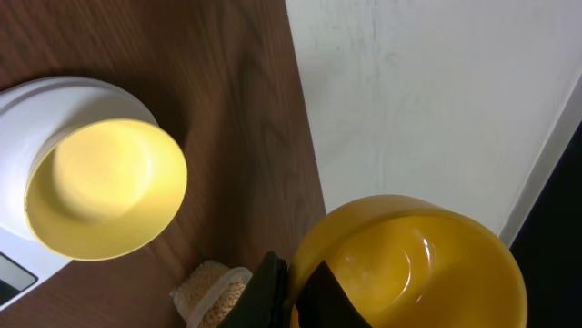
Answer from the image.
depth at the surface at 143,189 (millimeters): 292
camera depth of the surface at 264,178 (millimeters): 515
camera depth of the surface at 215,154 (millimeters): 412
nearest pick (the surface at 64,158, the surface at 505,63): surface at 64,158
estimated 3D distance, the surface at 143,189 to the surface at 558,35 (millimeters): 429
